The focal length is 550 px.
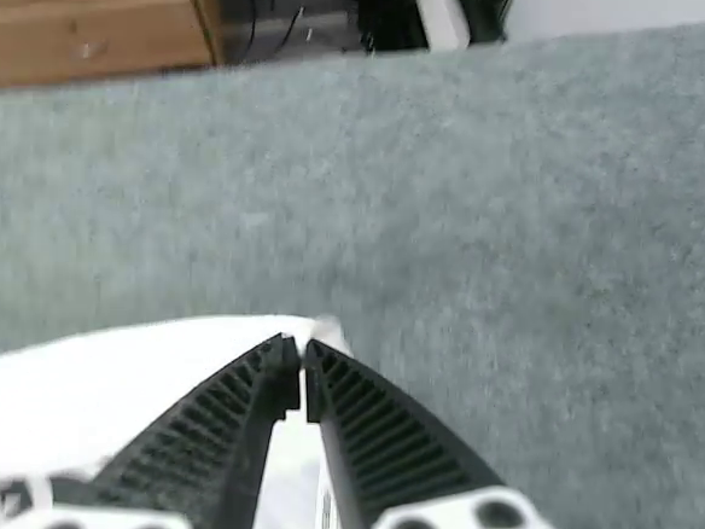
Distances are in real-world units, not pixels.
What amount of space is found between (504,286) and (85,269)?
8.97 inches

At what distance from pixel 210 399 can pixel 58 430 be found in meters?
0.206

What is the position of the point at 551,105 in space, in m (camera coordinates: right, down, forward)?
(0.117, -0.094, 0.328)

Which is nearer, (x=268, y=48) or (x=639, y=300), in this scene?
(x=639, y=300)

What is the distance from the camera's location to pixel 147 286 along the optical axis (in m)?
0.295

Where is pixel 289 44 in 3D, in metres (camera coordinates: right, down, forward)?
(-0.136, -0.472, 1.166)

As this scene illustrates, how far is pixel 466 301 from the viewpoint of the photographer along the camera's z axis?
29.3 centimetres

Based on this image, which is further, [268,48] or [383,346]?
[268,48]

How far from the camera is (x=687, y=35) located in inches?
13.54

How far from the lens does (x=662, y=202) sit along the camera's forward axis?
30.9cm

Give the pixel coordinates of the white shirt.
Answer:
(110, 370)

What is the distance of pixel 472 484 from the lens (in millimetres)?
83

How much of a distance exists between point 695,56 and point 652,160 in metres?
0.081

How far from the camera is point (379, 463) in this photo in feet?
0.291

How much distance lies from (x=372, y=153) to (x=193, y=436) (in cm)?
24.7

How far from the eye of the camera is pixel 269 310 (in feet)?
0.954

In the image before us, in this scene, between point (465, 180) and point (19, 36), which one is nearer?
point (465, 180)

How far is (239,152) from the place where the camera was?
31.9 centimetres
